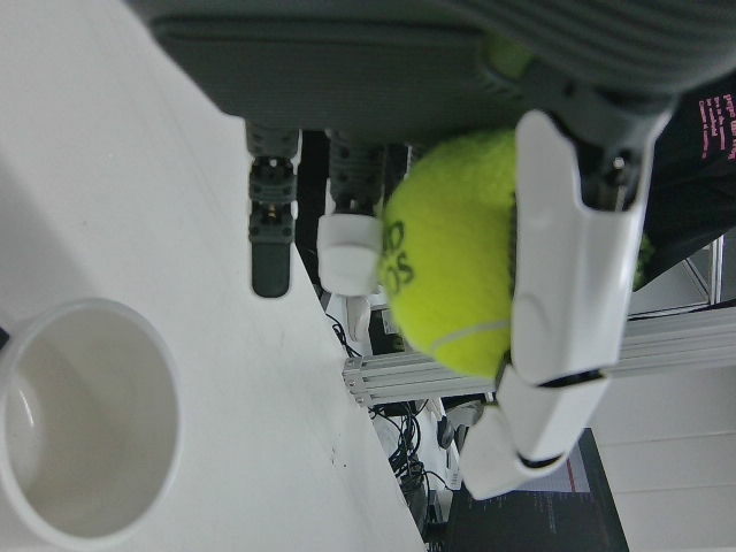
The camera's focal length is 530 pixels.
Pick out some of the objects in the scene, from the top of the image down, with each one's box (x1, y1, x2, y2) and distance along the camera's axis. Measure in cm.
- white cup: [0, 299, 182, 551], 25.7 cm
- black monitor: [445, 429, 629, 552], 103.7 cm

